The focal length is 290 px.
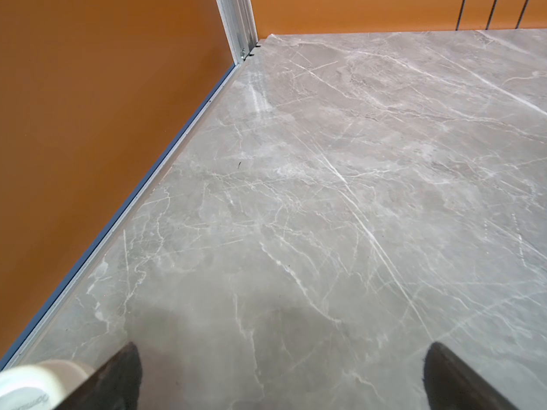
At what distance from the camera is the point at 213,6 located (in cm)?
44.9

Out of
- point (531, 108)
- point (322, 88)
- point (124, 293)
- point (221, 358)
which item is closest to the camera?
point (221, 358)

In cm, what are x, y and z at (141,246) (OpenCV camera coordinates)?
(-11.5, 3.4, 26.3)

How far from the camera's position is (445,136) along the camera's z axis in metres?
0.268

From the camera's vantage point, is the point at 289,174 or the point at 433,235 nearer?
the point at 433,235

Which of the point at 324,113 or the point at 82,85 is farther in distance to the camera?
the point at 324,113

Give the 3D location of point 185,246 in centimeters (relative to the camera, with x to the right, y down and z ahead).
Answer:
(-7.4, 3.2, 25.3)

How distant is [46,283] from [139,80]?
8.27 inches

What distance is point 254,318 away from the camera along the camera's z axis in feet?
0.670

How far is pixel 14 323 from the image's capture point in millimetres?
240

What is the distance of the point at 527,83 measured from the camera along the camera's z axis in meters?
0.289

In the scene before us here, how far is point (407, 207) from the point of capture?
232 millimetres

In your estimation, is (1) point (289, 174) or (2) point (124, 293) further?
(1) point (289, 174)

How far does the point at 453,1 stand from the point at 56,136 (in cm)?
50.1

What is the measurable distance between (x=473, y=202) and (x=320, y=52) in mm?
295

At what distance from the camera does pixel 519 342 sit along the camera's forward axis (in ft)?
0.538

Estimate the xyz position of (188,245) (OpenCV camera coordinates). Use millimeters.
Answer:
(-72, 32, 253)

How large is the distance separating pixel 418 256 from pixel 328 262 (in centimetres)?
6.4

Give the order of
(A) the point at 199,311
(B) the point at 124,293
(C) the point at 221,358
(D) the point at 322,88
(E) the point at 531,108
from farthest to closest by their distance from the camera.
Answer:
(D) the point at 322,88 → (E) the point at 531,108 → (B) the point at 124,293 → (A) the point at 199,311 → (C) the point at 221,358

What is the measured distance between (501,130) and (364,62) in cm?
18.4

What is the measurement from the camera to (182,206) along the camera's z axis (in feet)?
0.925

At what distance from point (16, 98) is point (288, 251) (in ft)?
0.775

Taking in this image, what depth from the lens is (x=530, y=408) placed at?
0.147m
